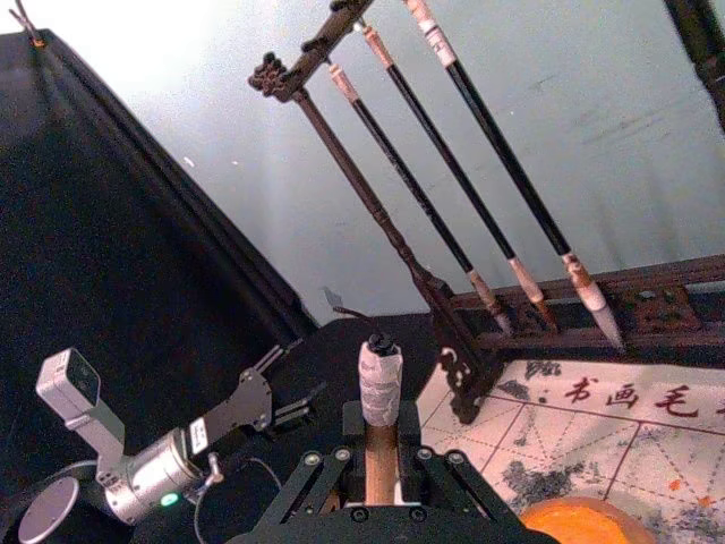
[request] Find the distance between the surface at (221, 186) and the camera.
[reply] Roughly 0.886 meters from the viewpoint.
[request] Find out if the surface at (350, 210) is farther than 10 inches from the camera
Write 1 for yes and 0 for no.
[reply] 1
